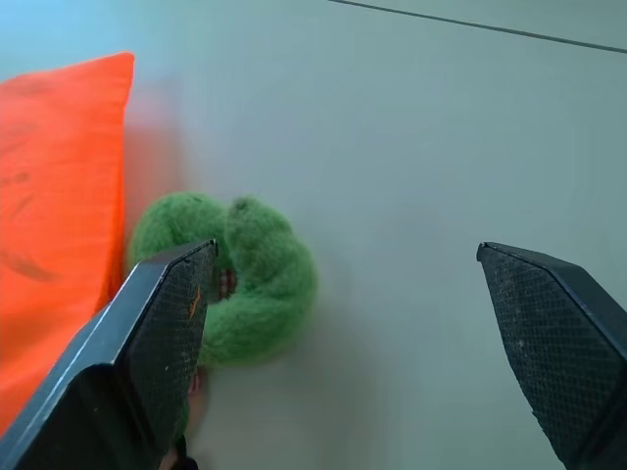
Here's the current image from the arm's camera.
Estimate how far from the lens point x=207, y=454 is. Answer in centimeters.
11.3 cm
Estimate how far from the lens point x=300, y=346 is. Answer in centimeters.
12.5 cm
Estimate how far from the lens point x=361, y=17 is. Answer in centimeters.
21.2 cm
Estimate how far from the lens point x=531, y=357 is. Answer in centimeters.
7.8 cm
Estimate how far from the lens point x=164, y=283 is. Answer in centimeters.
7.0 cm
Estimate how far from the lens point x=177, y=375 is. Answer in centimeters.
7.3 cm
